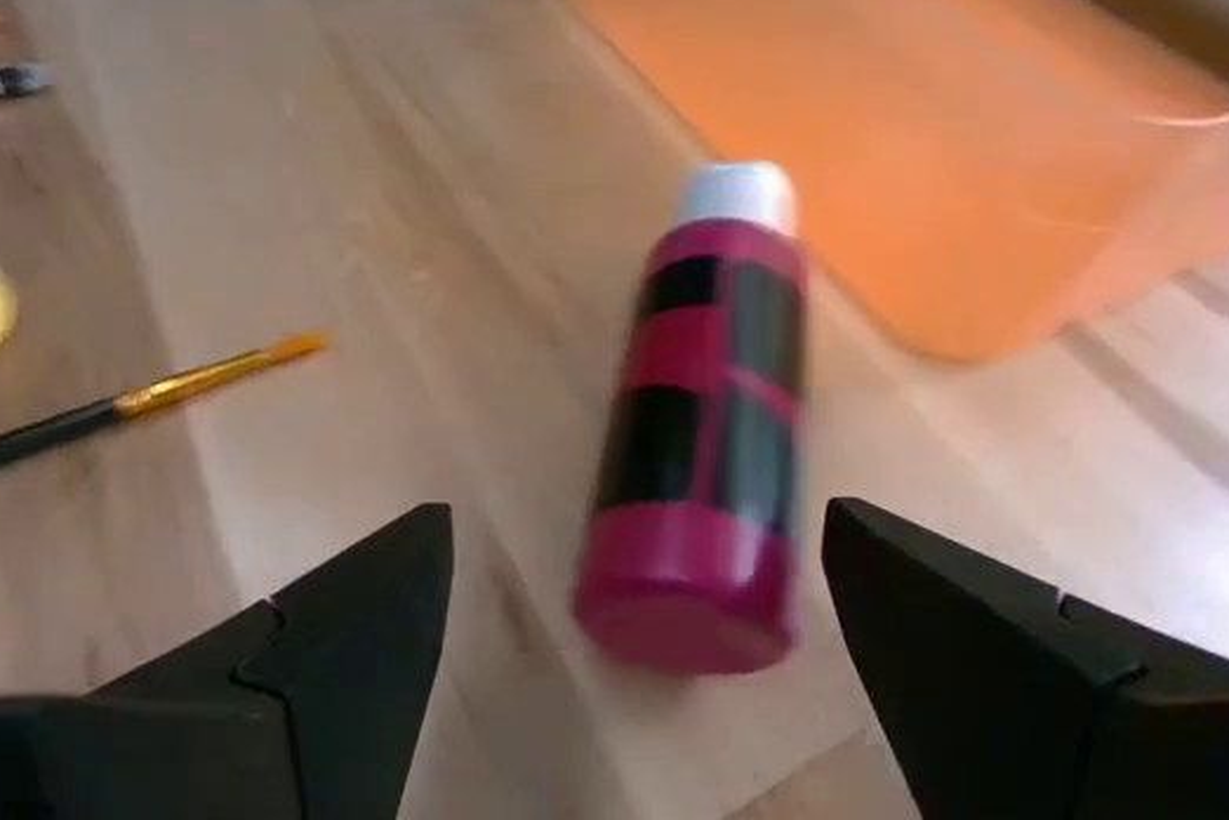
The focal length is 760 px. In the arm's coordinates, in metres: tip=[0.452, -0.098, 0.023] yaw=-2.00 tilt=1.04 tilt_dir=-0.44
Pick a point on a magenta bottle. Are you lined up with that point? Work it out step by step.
Magenta bottle: pixel (705, 446)
Where the gripper would land if it went straight down: (654, 524)
Error right in the picture: about 0.008 m
Error up in the picture: about 0.009 m
Picture right, in the arm's axes = (cos(yaw), sin(yaw)) = (cos(-2.00), sin(-2.00)) = (-0.416, -0.909)
Picture up, in the arm's axes = (-sin(yaw), cos(yaw)) = (0.909, -0.416)
Move = error right * picture right + error up * picture up = 0.008 * (-0.416, -0.909) + 0.009 * (0.909, -0.416) = (0.005, -0.011) m
New position = tip + move = (0.452, -0.098) + (0.005, -0.011) = (0.457, -0.109) m
Distance to move = sqrt(0.005^2 + (-0.011)^2) = 0.012 m
Lined up (within 0.02 m)? 0.012 < 0.02, so yes
